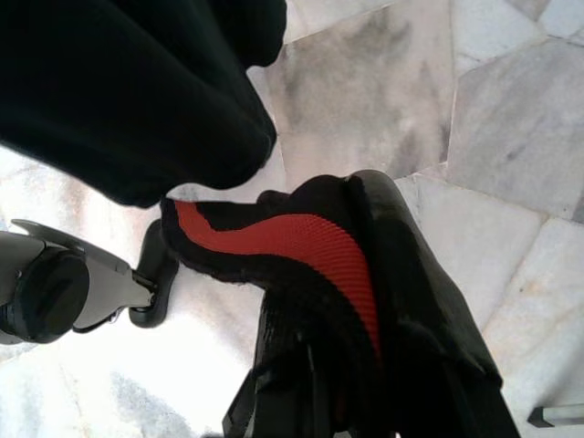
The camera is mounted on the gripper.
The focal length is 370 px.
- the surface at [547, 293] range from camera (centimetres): 65.6
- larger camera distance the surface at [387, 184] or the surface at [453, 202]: surface at [453, 202]
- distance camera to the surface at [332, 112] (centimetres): 67.1
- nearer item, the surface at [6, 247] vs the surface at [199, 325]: surface at [6, 247]
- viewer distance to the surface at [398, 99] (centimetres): 67.0
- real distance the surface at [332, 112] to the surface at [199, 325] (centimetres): 45.2
